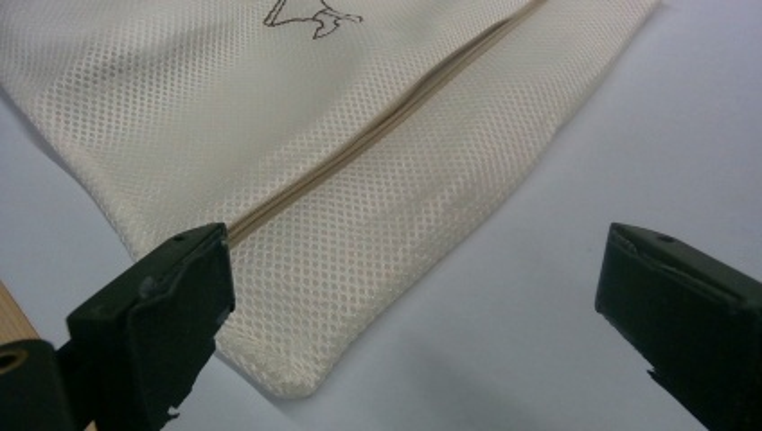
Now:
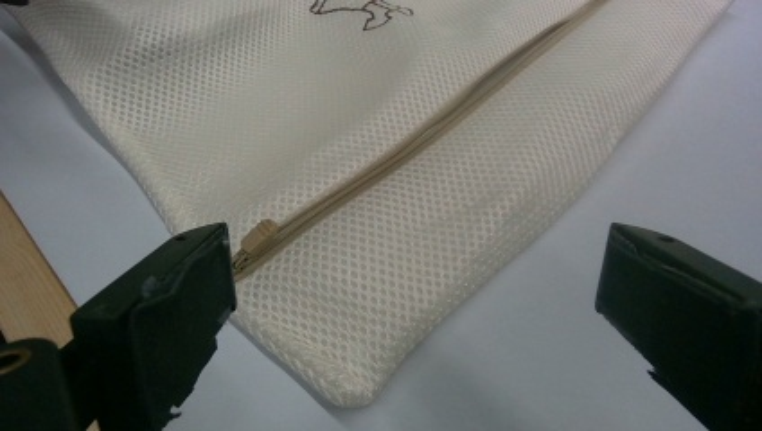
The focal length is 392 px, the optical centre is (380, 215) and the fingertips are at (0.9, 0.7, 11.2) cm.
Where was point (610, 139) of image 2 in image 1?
[549, 127]
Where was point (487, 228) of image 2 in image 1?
[428, 219]
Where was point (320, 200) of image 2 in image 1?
[267, 201]
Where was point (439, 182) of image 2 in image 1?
[382, 177]
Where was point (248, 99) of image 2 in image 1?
[202, 111]
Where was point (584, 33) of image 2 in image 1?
[526, 29]
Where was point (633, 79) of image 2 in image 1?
[570, 70]
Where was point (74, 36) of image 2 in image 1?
[24, 59]
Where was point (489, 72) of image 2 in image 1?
[433, 71]
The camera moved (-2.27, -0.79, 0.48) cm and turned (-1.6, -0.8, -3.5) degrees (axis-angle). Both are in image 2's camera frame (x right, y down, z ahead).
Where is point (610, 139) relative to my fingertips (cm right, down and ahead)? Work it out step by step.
Match in image 1: (549, 127)
Lens distortion: small
Corrected for the turn = (549, 127) rotated by (1.6, 0.8, 3.5) degrees = (562, 126)
Shift in x = 562 - 610 = -48 px
Pixels from centre = 562 - 380 = 182 px
Depth = (focal length * move right - pixels from centre * move ahead) / shift = (392 * (-2.27) - 182 * 0.48) / (-48) = (-889.84 - 87.36) / (-48) = -977.2 / (-48) = 20.4 cm
Right of the camera = (x - centre x) * depth / focal length = (610 - 380) * 20.4 / 392 = 12.0 cm
Down from the camera = (y - centre y) * depth / focal length = (139 - 215) * 20.4 / 392 = -4.0 cm
From the fingertips = (right, down, depth) - fingertips = (12.0, -4.0, 20.4) - (0.9, 0.7, 11.2) = (11.1, -4.7, 9.2) cm
Between the fingers? no
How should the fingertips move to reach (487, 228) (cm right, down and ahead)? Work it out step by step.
Match in image 1: (428, 219)
Lens distortion: small
Corrected for the turn = (428, 219) rotated by (1.6, 0.8, 3.5) degrees = (434, 211)
Shift in x = 434 - 487 = -53 px
Pixels from centre = 434 - 380 = 54 px
Depth = (focal length * move right - pixels from centre * move ahead) / shift = (392 * (-2.27) - 54 * 0.48) / (-53) = (-889.84 - 25.92) / (-53) = -915.76 / (-53) = 17.3 cm
Right of the camera = (x - centre x) * depth / focal length = (487 - 380) * 17.3 / 392 = 4.7 cm
Down from the camera = (y - centre y) * depth / focal length = (228 - 215) * 17.3 / 392 = 0.6 cm
From the fingertips = (right, down, depth) - fingertips = (4.7, 0.6, 17.3) - (0.9, 0.7, 11.2) = (3.8, -0.1, 6.1) cm
Between the fingers? no
